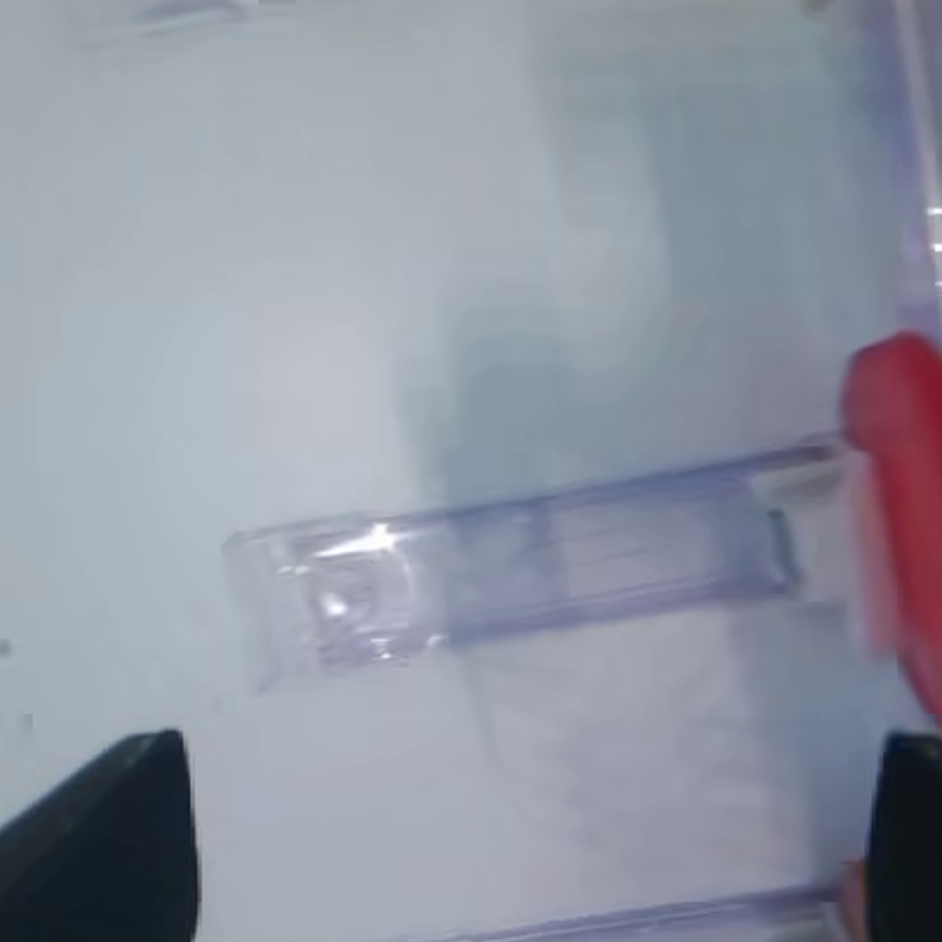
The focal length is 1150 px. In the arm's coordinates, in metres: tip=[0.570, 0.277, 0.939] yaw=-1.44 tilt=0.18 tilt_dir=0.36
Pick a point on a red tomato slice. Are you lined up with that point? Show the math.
Red tomato slice: at (938, 567)
Where the gripper would land: (550, 497)
Gap right in the picture: about 0.072 m
Gap up in the picture: about 0.000 m
Picture right, in the arm's axes = (cos(yaw), sin(yaw)) = (cos(-1.44), sin(-1.44)) = (0.130, -0.991)
Picture up, in the arm's axes = (-sin(yaw), cos(yaw)) = (0.991, 0.130)
Move = gap right * picture right + gap up * picture up = 0.072 * (0.130, -0.991) + 0.000 * (0.991, 0.130) = (0.009, -0.071) m
Goal = tip + move = (0.570, 0.277) + (0.009, -0.071) = (0.579, 0.206) m
Length of the move = sqrt(0.009^2 + (-0.071)^2) = 0.072 m
Lined up (within 0.02 m)? 0.072 >= 0.02, so no
